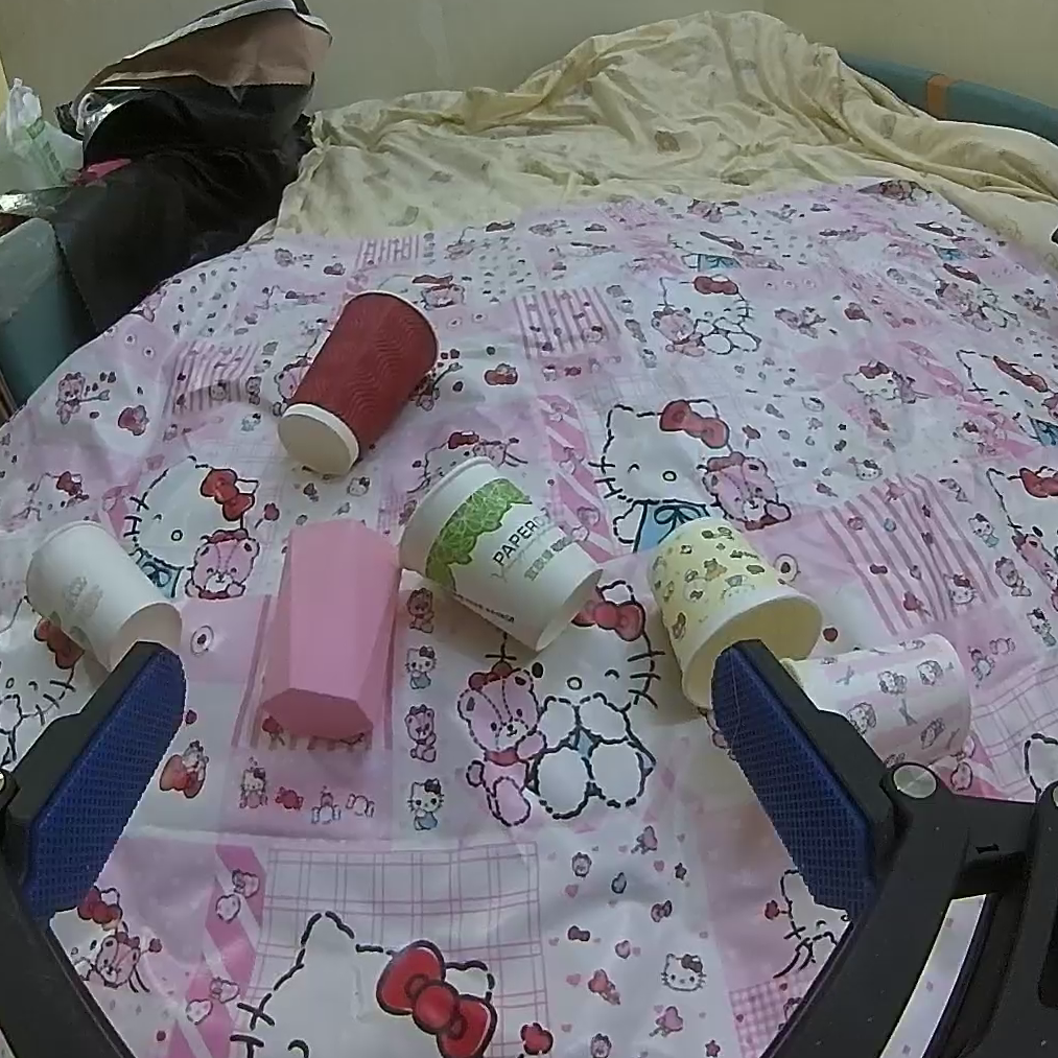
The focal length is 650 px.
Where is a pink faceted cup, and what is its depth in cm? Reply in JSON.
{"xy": [328, 632], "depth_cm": 28.2}
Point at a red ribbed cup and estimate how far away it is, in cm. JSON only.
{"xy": [359, 386], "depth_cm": 44.4}
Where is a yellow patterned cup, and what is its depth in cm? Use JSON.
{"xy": [730, 606], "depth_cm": 24.0}
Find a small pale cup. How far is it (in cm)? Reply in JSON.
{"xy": [892, 689], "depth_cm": 18.4}
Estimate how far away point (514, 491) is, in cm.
31.9
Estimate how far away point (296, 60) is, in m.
1.01
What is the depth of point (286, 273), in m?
0.74
